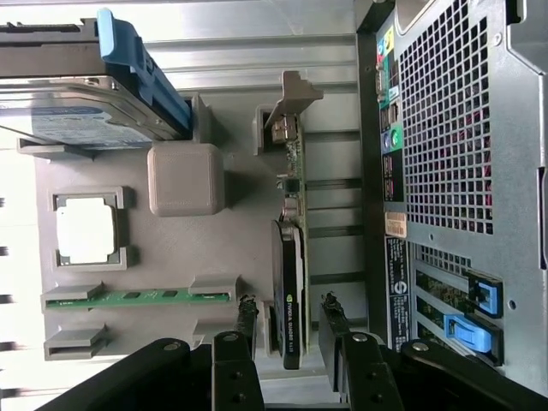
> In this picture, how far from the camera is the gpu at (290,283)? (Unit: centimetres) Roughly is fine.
20
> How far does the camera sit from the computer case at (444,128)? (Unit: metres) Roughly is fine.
0.17
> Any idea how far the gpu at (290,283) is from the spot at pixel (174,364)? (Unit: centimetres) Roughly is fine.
12
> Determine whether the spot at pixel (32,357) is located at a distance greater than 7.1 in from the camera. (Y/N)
Y
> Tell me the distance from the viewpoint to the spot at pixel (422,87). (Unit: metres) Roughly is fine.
0.20
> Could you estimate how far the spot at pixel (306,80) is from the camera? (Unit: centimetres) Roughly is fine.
15
